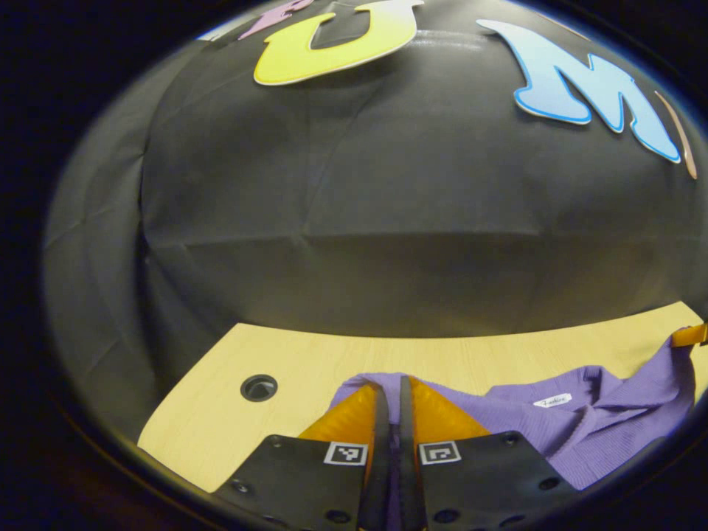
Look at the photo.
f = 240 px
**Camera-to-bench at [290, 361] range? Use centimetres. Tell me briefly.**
I'd say 31.3 centimeters.

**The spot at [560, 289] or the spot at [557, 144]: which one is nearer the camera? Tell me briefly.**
the spot at [557, 144]

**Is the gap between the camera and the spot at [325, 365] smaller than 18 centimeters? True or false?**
False.

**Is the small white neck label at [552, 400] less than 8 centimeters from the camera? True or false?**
False.

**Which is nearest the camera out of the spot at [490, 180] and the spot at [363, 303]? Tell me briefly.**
Should be the spot at [490, 180].

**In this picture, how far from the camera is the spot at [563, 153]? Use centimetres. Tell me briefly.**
Maybe 18.1 centimeters.

